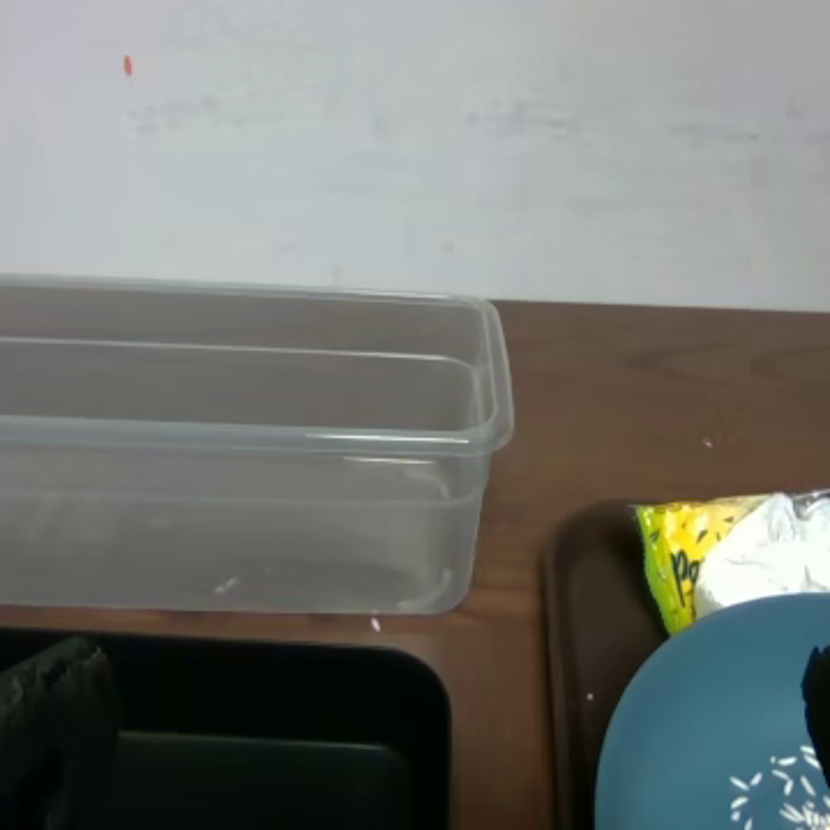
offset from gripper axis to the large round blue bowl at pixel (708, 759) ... right: 8.5 centimetres, then down: 14.4 centimetres
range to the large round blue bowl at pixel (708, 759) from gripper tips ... 19.8 centimetres
